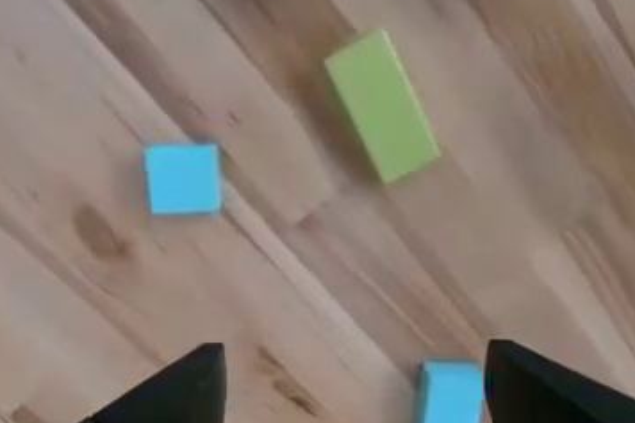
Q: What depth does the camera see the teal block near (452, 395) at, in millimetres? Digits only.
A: 297
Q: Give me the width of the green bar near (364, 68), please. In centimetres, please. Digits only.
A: 2.8
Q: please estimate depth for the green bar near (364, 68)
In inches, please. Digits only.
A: 9.7
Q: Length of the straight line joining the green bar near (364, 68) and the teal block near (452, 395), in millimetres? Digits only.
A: 166
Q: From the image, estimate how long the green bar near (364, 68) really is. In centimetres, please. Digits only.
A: 6.1
